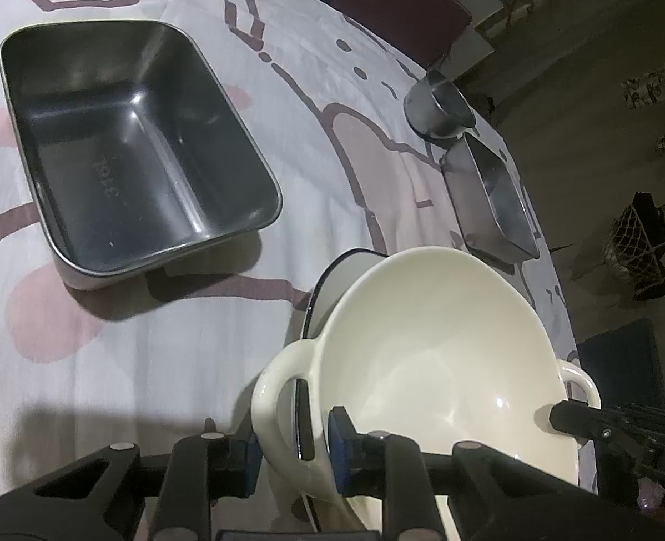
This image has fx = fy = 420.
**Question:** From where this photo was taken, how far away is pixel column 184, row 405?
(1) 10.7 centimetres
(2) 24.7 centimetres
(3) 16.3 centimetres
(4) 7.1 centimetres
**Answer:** (3) 16.3 centimetres

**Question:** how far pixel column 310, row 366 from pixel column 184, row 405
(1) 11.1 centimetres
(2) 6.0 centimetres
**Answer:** (2) 6.0 centimetres

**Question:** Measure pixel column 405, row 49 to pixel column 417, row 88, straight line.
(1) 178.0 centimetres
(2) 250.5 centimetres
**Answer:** (1) 178.0 centimetres

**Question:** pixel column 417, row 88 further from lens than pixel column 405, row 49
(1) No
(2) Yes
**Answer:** (1) No

